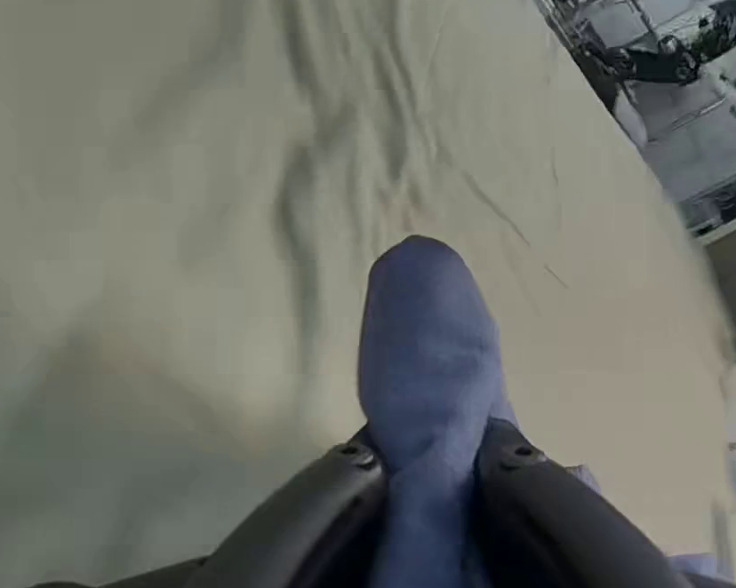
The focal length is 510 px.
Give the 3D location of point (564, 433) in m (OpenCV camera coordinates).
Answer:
(0.142, 0.108, 0.350)

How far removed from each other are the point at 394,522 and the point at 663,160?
3.81 meters

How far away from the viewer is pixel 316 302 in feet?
0.78

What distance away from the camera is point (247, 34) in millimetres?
260

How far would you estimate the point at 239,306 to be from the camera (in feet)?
0.68

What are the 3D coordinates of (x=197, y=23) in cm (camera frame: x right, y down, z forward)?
(-9.6, -13.9, 23.5)

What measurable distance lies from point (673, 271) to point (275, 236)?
876 mm

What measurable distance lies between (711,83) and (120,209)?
2996mm

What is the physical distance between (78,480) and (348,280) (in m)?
0.16

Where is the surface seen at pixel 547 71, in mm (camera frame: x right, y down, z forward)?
(295, -369, 744)

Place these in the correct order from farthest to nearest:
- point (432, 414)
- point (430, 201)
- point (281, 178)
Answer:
point (430, 201), point (281, 178), point (432, 414)

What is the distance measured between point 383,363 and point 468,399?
1.9 cm

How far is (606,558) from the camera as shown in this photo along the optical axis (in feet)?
0.20

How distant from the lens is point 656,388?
52.7 cm

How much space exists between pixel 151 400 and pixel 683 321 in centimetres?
84.1

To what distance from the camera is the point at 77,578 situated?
0.13 metres

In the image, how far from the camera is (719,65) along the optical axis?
6.785 feet

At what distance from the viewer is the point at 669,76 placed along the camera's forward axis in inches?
91.42

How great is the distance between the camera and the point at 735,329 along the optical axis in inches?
42.10

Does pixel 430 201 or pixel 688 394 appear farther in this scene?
pixel 688 394

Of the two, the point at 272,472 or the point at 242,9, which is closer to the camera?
the point at 272,472

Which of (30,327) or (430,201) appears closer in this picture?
(30,327)

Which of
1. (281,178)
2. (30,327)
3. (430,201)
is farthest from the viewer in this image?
(430,201)
